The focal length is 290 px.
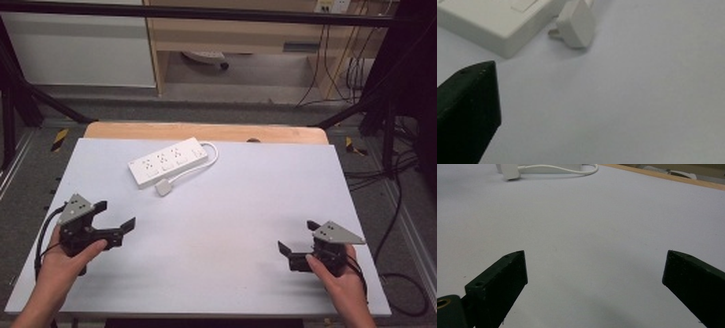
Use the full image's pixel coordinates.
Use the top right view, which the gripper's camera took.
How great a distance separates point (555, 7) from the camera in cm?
28.7

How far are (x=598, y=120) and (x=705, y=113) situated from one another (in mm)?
88

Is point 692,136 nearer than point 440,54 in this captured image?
Yes

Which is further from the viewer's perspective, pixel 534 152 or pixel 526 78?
pixel 526 78

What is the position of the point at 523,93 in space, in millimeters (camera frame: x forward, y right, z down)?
(233, -45, 9)

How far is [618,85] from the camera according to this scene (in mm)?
245

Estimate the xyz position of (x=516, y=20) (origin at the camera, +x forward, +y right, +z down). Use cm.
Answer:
(25.0, -5.5, -5.3)

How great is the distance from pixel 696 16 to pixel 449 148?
30.5 centimetres

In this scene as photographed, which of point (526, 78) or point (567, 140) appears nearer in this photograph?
point (567, 140)

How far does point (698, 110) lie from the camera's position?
0.766 ft

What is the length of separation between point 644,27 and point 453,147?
253mm

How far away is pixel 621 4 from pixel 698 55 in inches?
4.01

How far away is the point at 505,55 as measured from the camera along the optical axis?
9.90 inches

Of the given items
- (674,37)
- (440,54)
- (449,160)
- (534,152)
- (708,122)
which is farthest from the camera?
(674,37)

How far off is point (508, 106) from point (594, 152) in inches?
2.86

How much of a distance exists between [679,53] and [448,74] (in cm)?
20.7

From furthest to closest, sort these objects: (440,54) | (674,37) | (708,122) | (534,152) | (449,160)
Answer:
(674,37), (440,54), (708,122), (534,152), (449,160)

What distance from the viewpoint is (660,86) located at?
0.810ft

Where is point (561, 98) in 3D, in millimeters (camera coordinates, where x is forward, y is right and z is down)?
(232, -16, 13)

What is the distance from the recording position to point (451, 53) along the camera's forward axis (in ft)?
0.833

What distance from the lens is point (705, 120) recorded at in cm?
22.8

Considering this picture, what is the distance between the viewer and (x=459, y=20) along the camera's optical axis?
25.1 centimetres

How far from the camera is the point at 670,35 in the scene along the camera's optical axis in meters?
0.291
